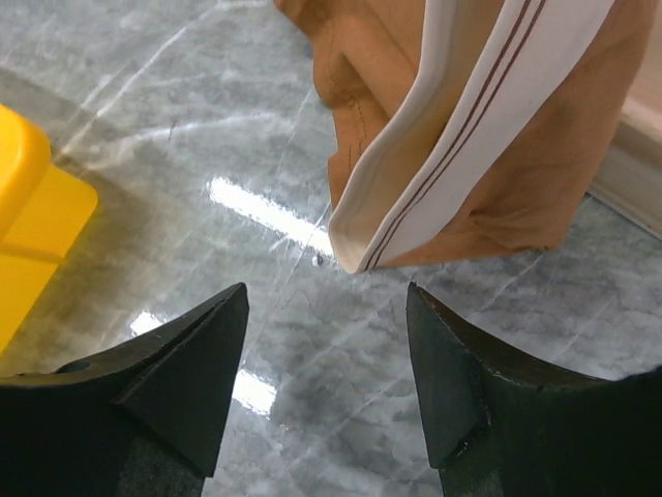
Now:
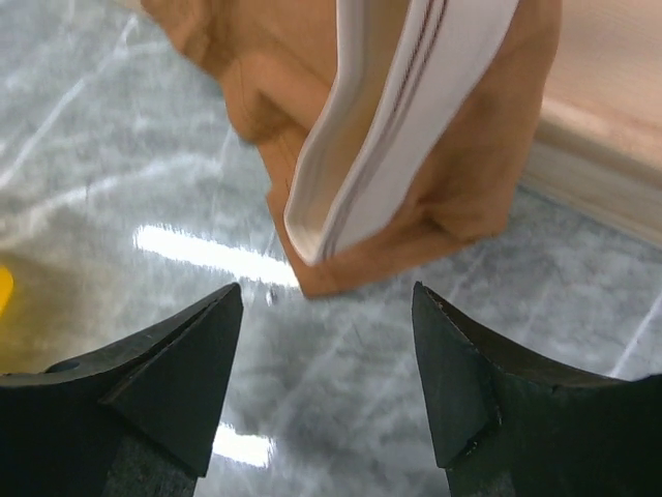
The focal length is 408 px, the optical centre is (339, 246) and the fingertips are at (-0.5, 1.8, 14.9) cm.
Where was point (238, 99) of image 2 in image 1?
[324, 60]
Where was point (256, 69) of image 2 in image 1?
[346, 32]
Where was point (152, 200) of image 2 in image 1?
[226, 148]
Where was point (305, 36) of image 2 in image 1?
[395, 6]
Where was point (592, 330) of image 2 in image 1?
[641, 363]
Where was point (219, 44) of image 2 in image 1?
[317, 2]
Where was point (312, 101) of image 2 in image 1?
[391, 76]
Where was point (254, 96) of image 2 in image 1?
[339, 59]
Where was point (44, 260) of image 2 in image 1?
[126, 187]
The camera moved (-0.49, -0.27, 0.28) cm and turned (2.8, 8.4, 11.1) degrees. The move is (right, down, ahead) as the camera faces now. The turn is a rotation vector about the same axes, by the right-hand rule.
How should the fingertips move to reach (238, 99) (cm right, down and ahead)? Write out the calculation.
In image 1: (324, 60)
Lens distortion: small, but there's too little parallax to triangulate reliably
Depth by eye: about 18.6 cm
Right of the camera = (x - centre x) * depth / focal length = (238 - 339) * 18.6 / 408 = -4.6 cm
Down from the camera = (y - centre y) * depth / focal length = (99 - 246) * 18.6 / 408 = -6.7 cm
From the fingertips = (right, down, depth) - fingertips = (-4.6, -6.7, 18.6) - (-0.5, 1.8, 14.9) = (-4.1, -8.5, 3.7) cm
Between the fingers? no
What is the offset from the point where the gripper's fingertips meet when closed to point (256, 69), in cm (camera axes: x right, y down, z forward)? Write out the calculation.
In image 1: (346, 32)
Lens distortion: small
With the camera's turn undone = (346, 32) rotated by (-2.8, -8.4, -11.1) degrees = (248, 62)
Parallax in x = 248 - 256 = -8 px, too small to triangulate
Depth by eye: about 17.1 cm
Right of the camera = (x - centre x) * depth / focal length = (256 - 339) * 17.1 / 408 = -3.5 cm
Down from the camera = (y - centre y) * depth / focal length = (69 - 246) * 17.1 / 408 = -7.4 cm
From the fingertips = (right, down, depth) - fingertips = (-3.5, -7.4, 17.1) - (-0.5, 1.8, 14.9) = (-3.0, -9.2, 2.2) cm
Between the fingers? no
